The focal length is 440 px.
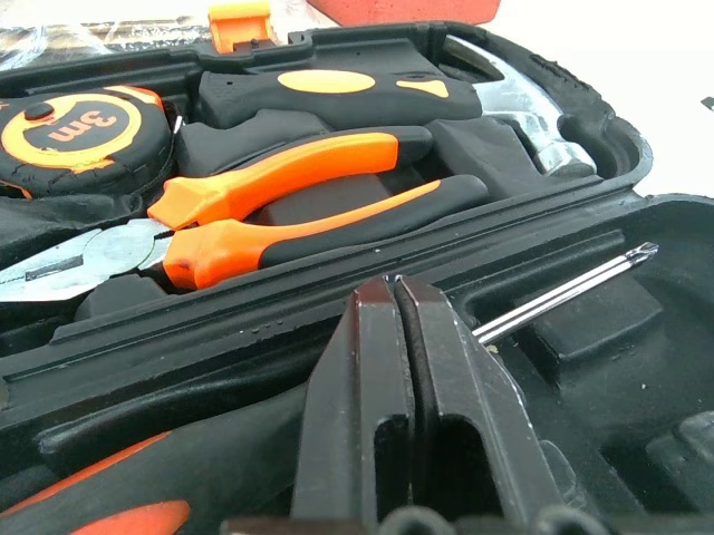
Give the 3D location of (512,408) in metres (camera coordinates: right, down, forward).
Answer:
(0.022, 0.019, 0.061)

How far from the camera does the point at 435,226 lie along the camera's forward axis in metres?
0.128

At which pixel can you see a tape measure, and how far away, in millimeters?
[69,127], 148 millimeters

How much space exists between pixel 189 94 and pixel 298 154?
0.232 ft

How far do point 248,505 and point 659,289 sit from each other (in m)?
0.140

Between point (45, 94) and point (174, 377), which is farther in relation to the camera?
point (45, 94)

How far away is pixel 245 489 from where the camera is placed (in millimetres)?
83

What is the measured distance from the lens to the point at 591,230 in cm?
13.7

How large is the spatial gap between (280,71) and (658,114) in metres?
0.218

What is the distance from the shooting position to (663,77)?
28.3cm

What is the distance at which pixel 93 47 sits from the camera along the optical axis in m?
0.201

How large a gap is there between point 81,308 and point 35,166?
5.7 centimetres

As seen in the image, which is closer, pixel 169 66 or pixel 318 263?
pixel 318 263

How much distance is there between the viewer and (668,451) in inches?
3.97

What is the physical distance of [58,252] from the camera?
0.394ft

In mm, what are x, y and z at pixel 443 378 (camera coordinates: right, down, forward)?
(13, 15, 63)

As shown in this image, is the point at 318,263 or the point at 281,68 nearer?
the point at 318,263

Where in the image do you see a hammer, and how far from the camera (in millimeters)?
(336, 93), 172 millimeters

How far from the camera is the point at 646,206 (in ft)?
0.470
